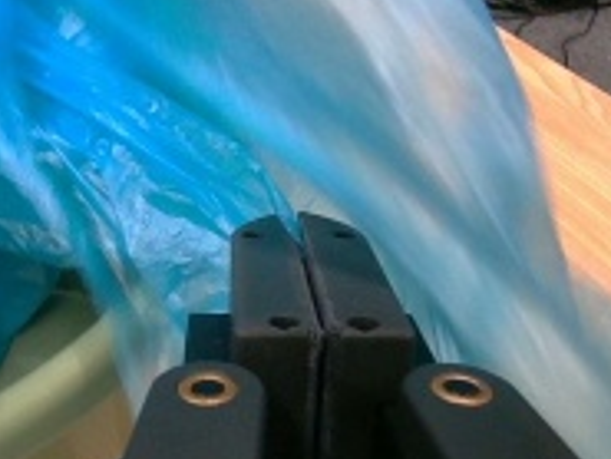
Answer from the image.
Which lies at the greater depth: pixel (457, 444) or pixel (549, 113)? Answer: Pixel (549, 113).
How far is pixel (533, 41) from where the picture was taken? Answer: About 161.2 cm.
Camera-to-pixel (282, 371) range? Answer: About 8.0 cm.
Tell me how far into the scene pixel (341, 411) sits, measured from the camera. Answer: About 8.0 cm.
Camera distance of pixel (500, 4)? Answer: About 167.8 cm.
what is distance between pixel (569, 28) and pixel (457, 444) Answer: About 174.9 cm.
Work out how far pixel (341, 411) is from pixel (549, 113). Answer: About 44.4 cm.
